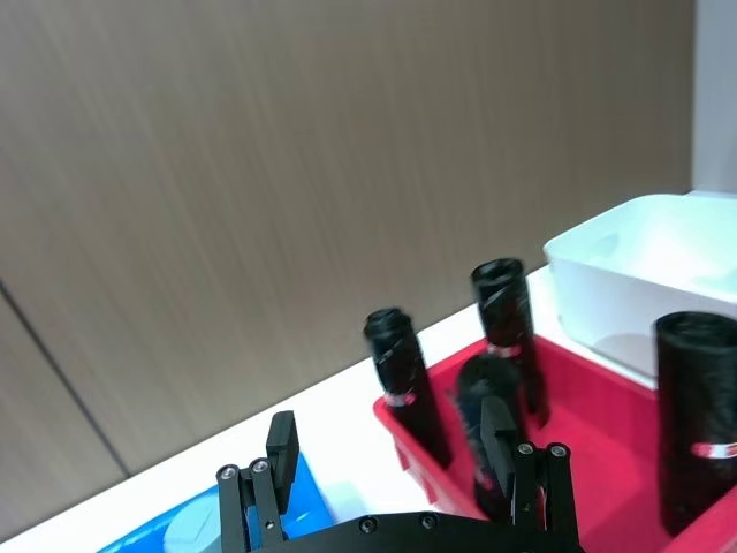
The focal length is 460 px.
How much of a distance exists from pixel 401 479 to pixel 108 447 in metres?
0.33

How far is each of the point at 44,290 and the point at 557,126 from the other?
26.80 inches

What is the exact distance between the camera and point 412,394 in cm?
36.8

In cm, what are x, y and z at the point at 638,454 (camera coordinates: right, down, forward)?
(21.8, 15.0, 36.6)

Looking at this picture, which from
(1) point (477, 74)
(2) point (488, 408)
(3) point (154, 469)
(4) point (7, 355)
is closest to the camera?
(2) point (488, 408)

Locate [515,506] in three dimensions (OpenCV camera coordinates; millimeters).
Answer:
(44, 71, 136)

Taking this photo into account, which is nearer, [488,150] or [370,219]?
[370,219]

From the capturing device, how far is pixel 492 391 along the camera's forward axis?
25.1 cm

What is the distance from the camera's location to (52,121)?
0.41m

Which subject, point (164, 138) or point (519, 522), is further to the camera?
point (164, 138)

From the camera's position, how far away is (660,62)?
728 mm

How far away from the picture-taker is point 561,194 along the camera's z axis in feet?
2.31

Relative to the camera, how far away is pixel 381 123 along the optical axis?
1.810 ft

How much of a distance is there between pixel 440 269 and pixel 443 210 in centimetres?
8.2

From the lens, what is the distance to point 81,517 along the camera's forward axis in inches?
18.65

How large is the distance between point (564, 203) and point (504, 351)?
0.41 m

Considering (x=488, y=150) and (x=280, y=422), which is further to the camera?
(x=488, y=150)

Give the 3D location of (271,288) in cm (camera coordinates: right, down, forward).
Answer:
(-11.8, 2.1, 53.8)

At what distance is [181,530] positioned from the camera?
0.31 metres

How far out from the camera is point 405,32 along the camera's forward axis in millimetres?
538

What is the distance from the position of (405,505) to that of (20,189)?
0.45m

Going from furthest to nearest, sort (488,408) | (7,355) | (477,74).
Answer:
(477,74) → (7,355) → (488,408)
